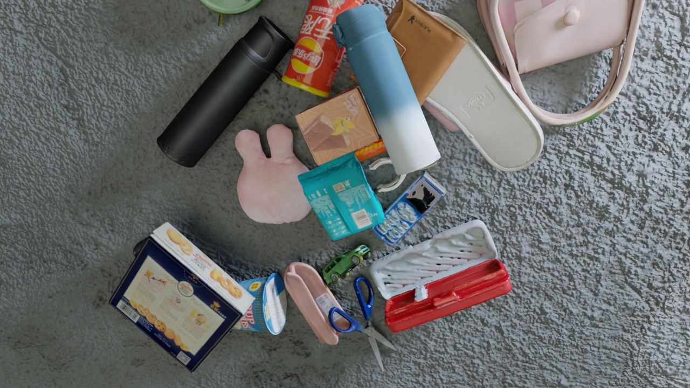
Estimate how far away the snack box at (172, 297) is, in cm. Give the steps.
Opposite edges: (135, 246), (231, 329)
Real size across the view: about 19.7 cm
Size in pixels = sqrt((231 - 135)^2 + (329 - 246)^2) = 127 px
Focal length: about 490 px
Distance = focal length * real size / size in pixels = 490 * 19.7 / 127 = 76.0 cm
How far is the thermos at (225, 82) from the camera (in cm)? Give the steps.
Opposite edges: (278, 27), (170, 159)
Real size across the view: about 25.1 cm
Size in pixels = sqrt((278 - 170)^2 + (159 - 27)^2) = 171 px
Distance = focal length * real size / size in pixels = 490 * 25.1 / 171 = 71.9 cm
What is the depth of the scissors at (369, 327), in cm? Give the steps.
Opposite edges: (327, 316), (382, 362)
Real size across the view: about 11.9 cm
Size in pixels = sqrt((382 - 327)^2 + (362 - 316)^2) = 72 px
Distance = focal length * real size / size in pixels = 490 * 11.9 / 72 = 81.0 cm
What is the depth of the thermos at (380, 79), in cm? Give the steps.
Opposite edges: (350, 8), (418, 170)
Real size across the view: about 22.8 cm
Size in pixels = sqrt((418 - 350)^2 + (170 - 8)^2) = 176 px
Distance = focal length * real size / size in pixels = 490 * 22.8 / 176 = 63.5 cm
